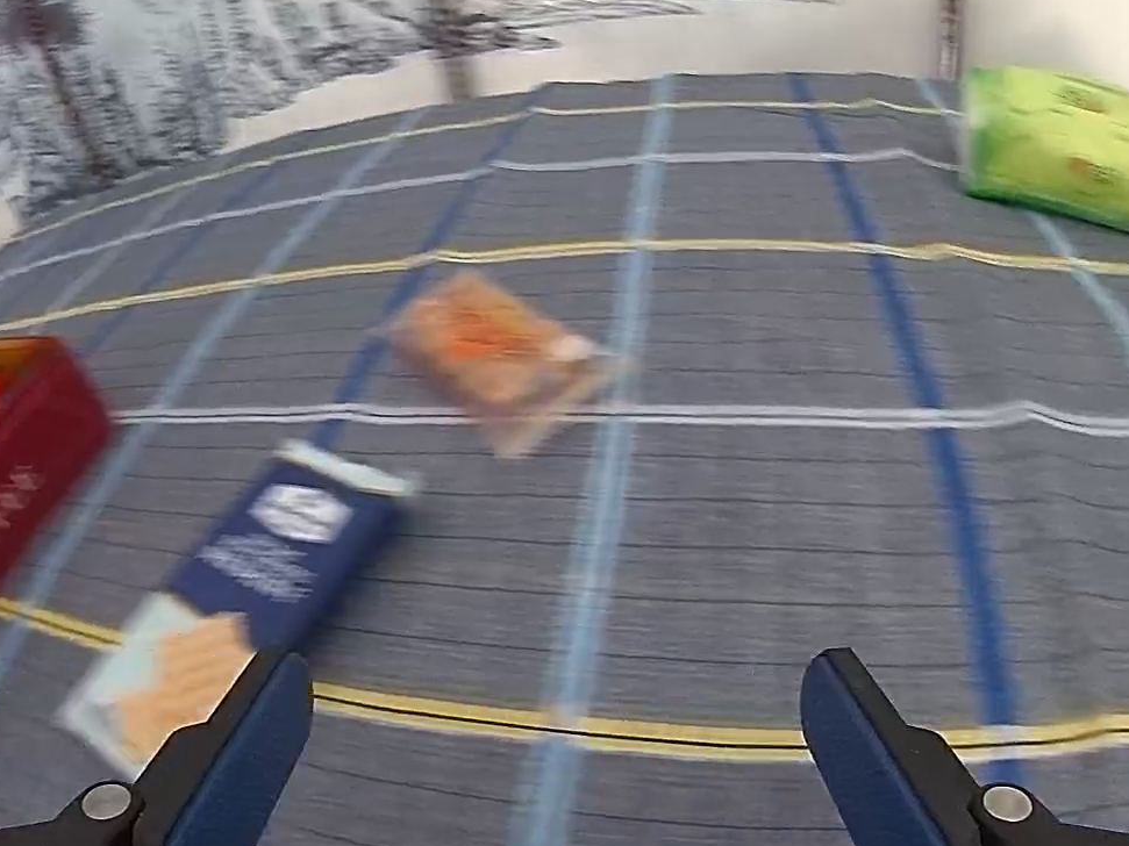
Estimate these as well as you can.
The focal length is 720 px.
- Answer down or up: on screen, which way is the green packet seen at (1080,155) from the orange snack packet seen at (499,352)?
- up
- Does the width of the orange snack packet seen at (499,352) exceed 3 inches?
- nope
- The navy-and-pale biscuit packet seen at (255,590) is fixed in place; which horizontal direction should the green packet seen at (1080,155) be shifted to reach it?
- left
- From the orange snack packet seen at (499,352) to the navy-and-pale biscuit packet seen at (255,590): what is the 3D move in camera-relative left/right, up/down and forward/back? Measure in inches. Roughly is fine.
- left: 3 inches; down: 3 inches; back: 2 inches
